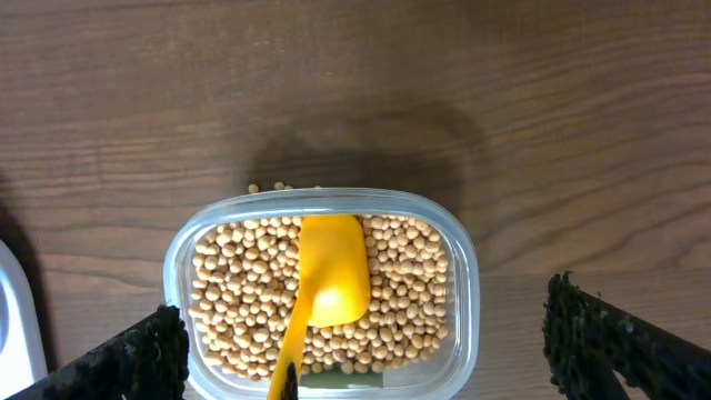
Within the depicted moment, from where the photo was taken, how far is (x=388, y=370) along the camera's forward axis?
0.667 ft

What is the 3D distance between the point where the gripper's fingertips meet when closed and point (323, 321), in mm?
97

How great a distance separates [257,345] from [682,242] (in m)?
0.276

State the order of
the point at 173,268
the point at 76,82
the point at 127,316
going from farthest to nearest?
the point at 127,316 → the point at 76,82 → the point at 173,268

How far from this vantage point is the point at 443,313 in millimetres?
200

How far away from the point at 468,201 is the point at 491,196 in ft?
0.051

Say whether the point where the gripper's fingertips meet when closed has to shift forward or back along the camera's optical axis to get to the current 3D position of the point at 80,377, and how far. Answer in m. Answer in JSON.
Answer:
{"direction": "back", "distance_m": 0.033}

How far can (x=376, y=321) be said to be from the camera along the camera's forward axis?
0.666 feet

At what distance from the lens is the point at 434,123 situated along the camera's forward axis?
23.1 cm

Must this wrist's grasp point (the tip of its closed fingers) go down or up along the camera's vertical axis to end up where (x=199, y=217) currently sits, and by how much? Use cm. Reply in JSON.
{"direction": "up", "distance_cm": 2.5}

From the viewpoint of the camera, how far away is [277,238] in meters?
0.195

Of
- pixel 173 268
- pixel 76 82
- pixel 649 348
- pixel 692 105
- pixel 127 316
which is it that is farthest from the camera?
pixel 127 316

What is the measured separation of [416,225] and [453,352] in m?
0.070

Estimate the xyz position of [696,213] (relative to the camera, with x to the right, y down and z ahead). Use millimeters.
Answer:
(221, 10, 229)

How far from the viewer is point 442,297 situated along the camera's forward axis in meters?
0.199

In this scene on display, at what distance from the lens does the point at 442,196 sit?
23.9cm

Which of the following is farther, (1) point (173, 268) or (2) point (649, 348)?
(1) point (173, 268)

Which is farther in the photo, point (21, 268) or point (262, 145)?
point (21, 268)

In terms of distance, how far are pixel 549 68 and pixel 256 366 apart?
0.248m

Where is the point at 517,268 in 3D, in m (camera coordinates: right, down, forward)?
(0.112, 0.048, 0.245)

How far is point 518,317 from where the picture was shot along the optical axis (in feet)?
0.823

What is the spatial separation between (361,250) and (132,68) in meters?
0.196

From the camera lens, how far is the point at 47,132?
252mm

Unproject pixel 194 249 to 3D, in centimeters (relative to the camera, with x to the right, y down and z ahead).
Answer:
(-8.2, 2.7, 18.8)

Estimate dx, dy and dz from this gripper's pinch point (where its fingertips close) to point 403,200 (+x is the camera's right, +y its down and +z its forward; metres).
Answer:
(0.025, -0.034, 0.079)

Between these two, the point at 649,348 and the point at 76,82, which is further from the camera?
the point at 76,82

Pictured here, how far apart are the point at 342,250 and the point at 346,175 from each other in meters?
0.070
